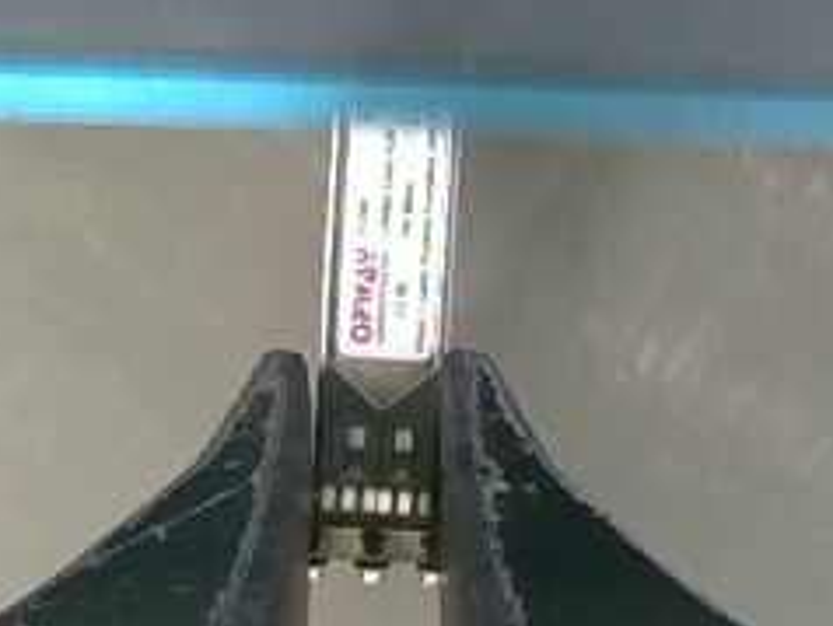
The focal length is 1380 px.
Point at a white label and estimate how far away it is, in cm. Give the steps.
Pixel: (400, 166)
Edge pixels: (386, 357), (400, 123)
Size in the image = sqrt((400 - 386)^2 + (357 - 123)^2) = 234 px
True size ≈ 2.4 cm
Depth = focal length * true size / size in the image = 1380 * 2.4 / 234 = 14.2 cm
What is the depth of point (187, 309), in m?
0.180
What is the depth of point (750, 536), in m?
0.183
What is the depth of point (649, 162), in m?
0.175
